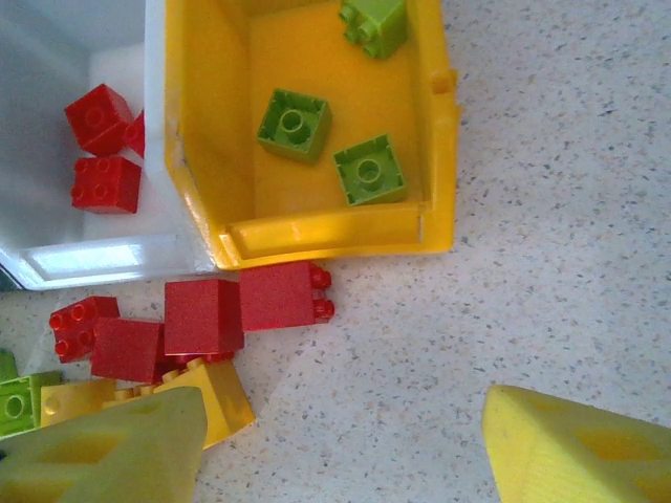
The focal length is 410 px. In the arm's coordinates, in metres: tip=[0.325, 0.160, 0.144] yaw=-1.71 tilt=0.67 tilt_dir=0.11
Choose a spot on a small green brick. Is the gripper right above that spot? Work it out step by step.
Small green brick: pixel (375, 23)
Going straight down, the gripper lands at: (389, 365)
Offset right in the image ≈ 0.001 m
Offset up in the image ≈ 0.178 m
Image right, in the arm's axes = (cos(yaw), sin(yaw)) = (cos(-1.71), sin(-1.71)) = (-0.139, -0.990)
Image up, in the arm's axes = (-sin(yaw), cos(yaw)) = (0.990, -0.139)
Move = offset right · image right + offset up · image up = 0.001 · (-0.139, -0.990) + 0.178 · (0.990, -0.139) = (0.176, -0.026) m
Goal = tip + move = (0.325, 0.160) + (0.176, -0.026) = (0.501, 0.134) m
Distance to move = √(0.176² + (-0.026)²) = 0.178 m
Lined up (within 0.02 m)? 0.178 ≥ 0.02, so no
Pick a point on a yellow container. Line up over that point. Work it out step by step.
Yellow container: pixel (264, 209)
Going straight down, the gripper lands at: (389, 365)
Offset right in the image ≈ -0.069 m
Offset up in the image ≈ 0.090 m
Image right, in the arm's axes = (cos(yaw), sin(yaw)) = (cos(-1.71), sin(-1.71)) = (-0.139, -0.990)
Image up, in the arm's axes = (-sin(yaw), cos(yaw)) = (0.990, -0.139)
Move = offset right · image right + offset up · image up = -0.069 · (-0.139, -0.990) + 0.090 · (0.990, -0.139) = (0.099, 0.056) m
Goal = tip + move = (0.325, 0.160) + (0.099, 0.056) = (0.424, 0.216) m
Distance to move = √(0.099² + 0.056²) = 0.114 m
Lined up before the move (within 0.02 m)? 0.114 ≥ 0.02, so no
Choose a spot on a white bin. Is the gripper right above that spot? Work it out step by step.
White bin: pixel (64, 47)
Going straight down, the gripper lands at: (389, 365)
Offset right in the image ≈ -0.203 m
Offset up in the image ≈ 0.202 m
Image right, in the arm's axes = (cos(yaw), sin(yaw)) = (cos(-1.71), sin(-1.71)) = (-0.139, -0.990)
Image up, in the arm's axes = (-sin(yaw), cos(yaw)) = (0.990, -0.139)
Move = offset right · image right + offset up · image up = -0.203 · (-0.139, -0.990) + 0.202 · (0.990, -0.139) = (0.228, 0.173) m
Goal = tip + move = (0.325, 0.160) + (0.228, 0.173) = (0.553, 0.333) m
Distance to move = √(0.228² + 0.173²) = 0.286 m
Lined up (within 0.02 m)? 0.286 ≥ 0.02, so no
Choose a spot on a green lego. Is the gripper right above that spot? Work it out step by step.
Green lego: pixel (369, 168)
Going straight down, the gripper lands at: (389, 365)
Offset right in the image ≈ -0.006 m
Offset up in the image ≈ 0.104 m
Image right, in the arm's axes = (cos(yaw), sin(yaw)) = (cos(-1.71), sin(-1.71)) = (-0.139, -0.990)
Image up, in the arm's axes = (-sin(yaw), cos(yaw)) = (0.990, -0.139)
Move = offset right · image right + offset up · image up = -0.006 · (-0.139, -0.990) + 0.104 · (0.990, -0.139) = (0.104, -0.009) m
Goal = tip + move = (0.325, 0.160) + (0.104, -0.009) = (0.429, 0.151) m
Distance to move = √(0.104² + (-0.009)²) = 0.104 m
Lined up (within 0.02 m)? 0.104 ≥ 0.02, so no
